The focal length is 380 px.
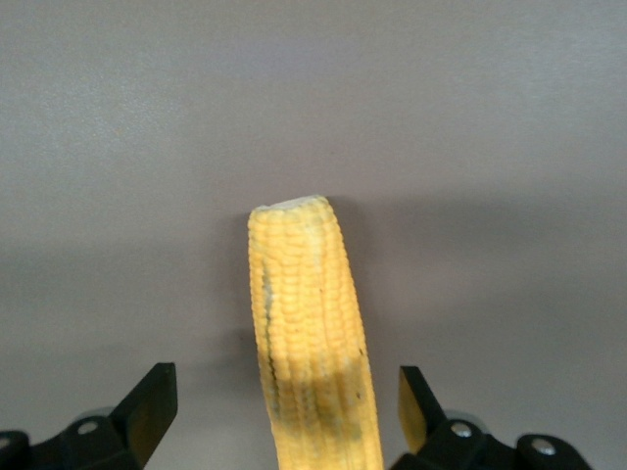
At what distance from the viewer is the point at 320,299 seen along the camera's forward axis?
14.7cm

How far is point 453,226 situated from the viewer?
18.8 cm

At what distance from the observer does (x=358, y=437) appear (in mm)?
159

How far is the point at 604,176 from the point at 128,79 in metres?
0.233

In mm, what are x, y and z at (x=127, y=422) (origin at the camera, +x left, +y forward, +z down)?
(56, 113, 56)

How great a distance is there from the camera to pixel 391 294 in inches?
7.64

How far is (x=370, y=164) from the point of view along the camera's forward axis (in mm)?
182

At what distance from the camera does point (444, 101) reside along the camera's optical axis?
178 mm

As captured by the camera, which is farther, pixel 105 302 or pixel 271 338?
pixel 105 302

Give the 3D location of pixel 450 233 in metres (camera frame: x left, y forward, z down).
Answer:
(-0.067, 0.189, -0.002)

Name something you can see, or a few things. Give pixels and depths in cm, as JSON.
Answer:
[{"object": "corn", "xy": [308, 332], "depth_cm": 14.7}]

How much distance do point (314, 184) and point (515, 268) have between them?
11.1cm

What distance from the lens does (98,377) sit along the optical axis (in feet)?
0.657

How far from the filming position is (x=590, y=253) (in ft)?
0.629

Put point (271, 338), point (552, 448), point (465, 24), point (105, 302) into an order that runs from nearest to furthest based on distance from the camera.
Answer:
1. point (552, 448)
2. point (271, 338)
3. point (465, 24)
4. point (105, 302)

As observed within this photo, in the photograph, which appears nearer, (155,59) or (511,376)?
(155,59)

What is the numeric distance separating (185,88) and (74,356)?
150 mm

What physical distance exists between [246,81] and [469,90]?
0.343 feet
